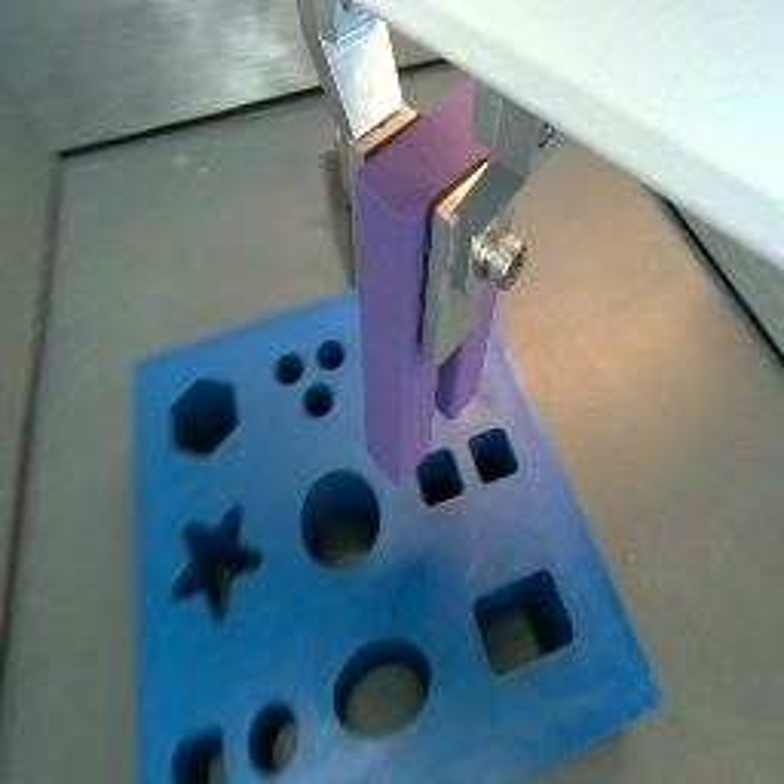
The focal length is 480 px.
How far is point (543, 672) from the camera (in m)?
0.219
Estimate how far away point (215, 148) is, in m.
0.472
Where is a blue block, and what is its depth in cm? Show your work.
Pixel: (252, 454)
Opposite edges: (140, 540), (590, 535)
Apparent size = sqrt((590 - 140)^2 + (540 - 535)^2) = 450 px
Real size: about 23.4 cm
Distance from the camera = focal length * real size / apparent size = 480 * 23.4 / 450 = 25.0 cm
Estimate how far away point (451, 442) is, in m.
0.271
